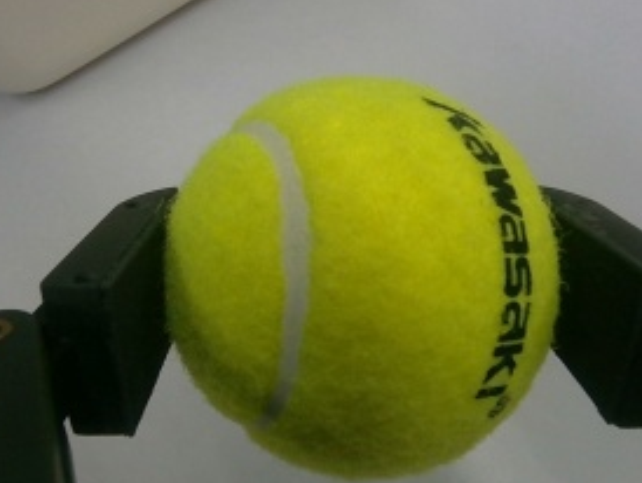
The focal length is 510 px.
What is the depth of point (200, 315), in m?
0.078
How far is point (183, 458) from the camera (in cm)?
18.8
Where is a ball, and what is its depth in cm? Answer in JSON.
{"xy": [362, 252], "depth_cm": 6.7}
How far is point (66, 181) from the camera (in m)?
0.245
